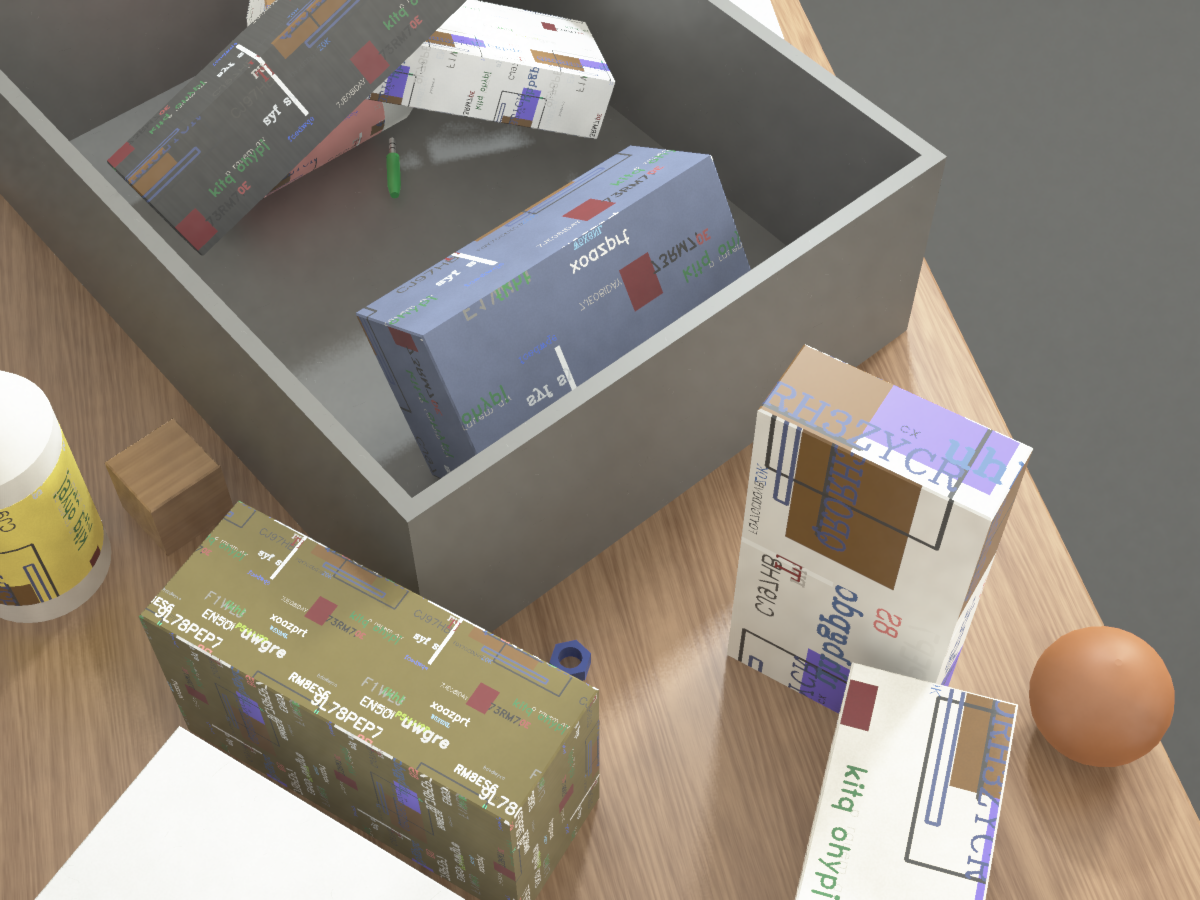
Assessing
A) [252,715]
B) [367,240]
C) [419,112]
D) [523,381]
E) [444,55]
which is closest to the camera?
[252,715]

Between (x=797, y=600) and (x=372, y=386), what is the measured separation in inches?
10.19

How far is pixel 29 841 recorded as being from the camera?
26.84 inches

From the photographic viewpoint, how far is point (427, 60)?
0.800 metres

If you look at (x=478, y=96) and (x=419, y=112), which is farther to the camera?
(x=419, y=112)

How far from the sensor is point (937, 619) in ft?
2.038

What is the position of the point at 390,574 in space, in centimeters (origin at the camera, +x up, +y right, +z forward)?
(-5.2, -8.7, 69.1)

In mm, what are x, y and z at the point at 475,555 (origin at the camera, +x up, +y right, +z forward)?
(-43, -51, 683)

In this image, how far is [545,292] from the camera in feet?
2.369

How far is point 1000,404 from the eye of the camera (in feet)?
6.132

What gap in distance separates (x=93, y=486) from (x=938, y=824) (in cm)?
42.1

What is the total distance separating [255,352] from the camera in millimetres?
678

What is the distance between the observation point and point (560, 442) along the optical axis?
2.199ft

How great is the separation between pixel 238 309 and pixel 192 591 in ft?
0.798

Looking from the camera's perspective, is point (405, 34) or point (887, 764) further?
point (405, 34)

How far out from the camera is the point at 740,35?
2.631ft

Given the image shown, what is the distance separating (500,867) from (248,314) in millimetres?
345
